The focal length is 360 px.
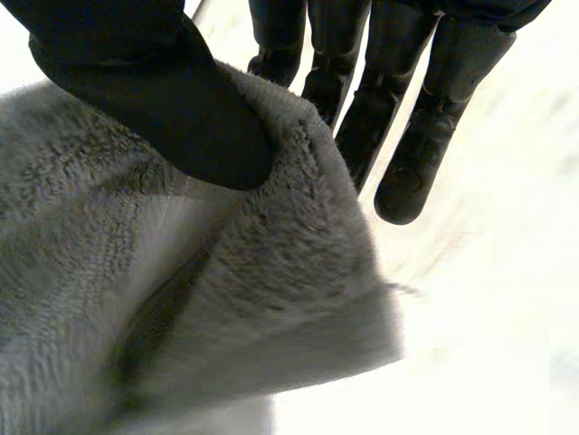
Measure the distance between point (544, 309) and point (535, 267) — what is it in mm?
55

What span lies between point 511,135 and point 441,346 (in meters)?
0.320

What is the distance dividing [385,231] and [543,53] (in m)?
0.337

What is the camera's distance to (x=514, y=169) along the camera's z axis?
50.0 centimetres

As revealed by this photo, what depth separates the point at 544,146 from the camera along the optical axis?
0.488 meters

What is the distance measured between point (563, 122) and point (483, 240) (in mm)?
191

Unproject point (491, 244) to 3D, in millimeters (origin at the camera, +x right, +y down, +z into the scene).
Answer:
(290, 42, 500)

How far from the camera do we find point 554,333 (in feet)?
1.503

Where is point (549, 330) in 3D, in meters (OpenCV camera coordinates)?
(0.343, 0.151, 0.460)

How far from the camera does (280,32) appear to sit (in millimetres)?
138

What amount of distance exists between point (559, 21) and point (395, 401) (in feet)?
1.937

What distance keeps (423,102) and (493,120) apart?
0.485m

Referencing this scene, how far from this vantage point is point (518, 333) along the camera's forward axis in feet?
1.556

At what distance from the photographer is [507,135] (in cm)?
50.9

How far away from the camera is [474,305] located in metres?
0.500

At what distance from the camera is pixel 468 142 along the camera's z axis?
0.530 metres

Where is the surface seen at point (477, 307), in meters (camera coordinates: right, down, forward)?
(0.269, 0.131, 0.498)

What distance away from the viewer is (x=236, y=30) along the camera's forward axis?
0.752 m
